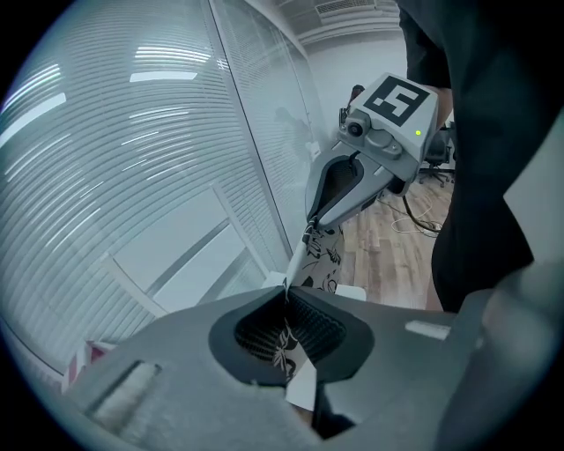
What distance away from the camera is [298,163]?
1011 millimetres

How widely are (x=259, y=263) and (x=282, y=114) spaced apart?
96.9cm

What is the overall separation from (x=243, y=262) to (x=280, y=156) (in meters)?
0.66

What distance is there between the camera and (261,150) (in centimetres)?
63.0

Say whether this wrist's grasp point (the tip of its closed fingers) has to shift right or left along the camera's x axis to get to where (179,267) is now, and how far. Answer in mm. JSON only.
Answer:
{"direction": "left", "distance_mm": 271}

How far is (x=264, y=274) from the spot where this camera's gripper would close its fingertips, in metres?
0.50

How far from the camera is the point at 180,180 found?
0.33m

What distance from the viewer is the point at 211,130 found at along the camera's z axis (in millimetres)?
393

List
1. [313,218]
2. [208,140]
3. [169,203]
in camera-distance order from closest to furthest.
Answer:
1. [313,218]
2. [169,203]
3. [208,140]

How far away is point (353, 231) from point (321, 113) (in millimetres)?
1930

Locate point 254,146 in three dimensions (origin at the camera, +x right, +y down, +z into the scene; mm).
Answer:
(-141, -367, 588)

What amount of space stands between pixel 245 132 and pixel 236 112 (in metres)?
0.10

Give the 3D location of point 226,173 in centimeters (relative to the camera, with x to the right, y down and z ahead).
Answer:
(-22.2, -19.0, 47.6)

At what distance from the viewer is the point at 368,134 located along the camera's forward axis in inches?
4.96

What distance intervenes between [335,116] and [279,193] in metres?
2.17

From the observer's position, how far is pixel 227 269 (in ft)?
1.63

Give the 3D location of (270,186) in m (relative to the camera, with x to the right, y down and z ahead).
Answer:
(-0.071, -0.195, 0.709)

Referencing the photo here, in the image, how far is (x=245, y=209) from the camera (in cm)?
58.5

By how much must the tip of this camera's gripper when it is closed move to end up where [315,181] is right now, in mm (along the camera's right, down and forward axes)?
(33, -106, 55)

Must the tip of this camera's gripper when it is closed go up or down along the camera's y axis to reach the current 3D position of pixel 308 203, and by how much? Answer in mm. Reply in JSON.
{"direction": "up", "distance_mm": 77}

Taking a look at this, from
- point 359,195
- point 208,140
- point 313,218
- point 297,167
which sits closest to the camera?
point 359,195

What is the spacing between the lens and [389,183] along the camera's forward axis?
11.9 cm

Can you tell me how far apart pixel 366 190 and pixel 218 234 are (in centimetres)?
39.2

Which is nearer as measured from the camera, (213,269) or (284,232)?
(213,269)

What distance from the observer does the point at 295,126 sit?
37.96 inches

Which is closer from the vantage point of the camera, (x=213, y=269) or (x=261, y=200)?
(x=213, y=269)

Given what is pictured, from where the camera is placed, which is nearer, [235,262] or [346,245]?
[235,262]
